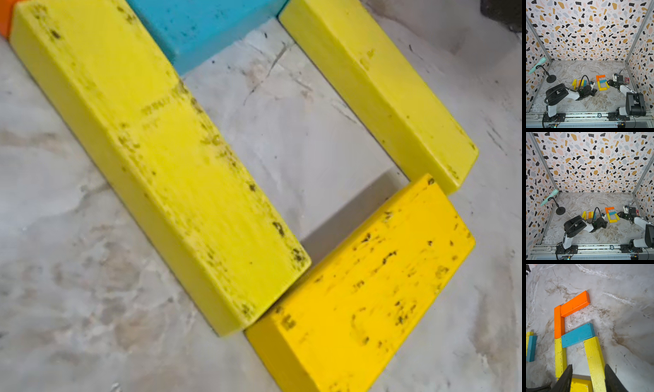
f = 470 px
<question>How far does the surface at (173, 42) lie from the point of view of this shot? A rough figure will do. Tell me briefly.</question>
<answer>That's 0.13 m.</answer>
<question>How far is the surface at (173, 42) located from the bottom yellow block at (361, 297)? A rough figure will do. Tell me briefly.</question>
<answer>They're about 0.08 m apart.</answer>
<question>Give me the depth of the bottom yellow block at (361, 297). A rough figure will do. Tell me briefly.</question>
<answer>0.13 m from the camera.</answer>
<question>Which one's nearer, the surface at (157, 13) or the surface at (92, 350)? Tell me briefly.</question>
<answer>The surface at (92, 350).</answer>
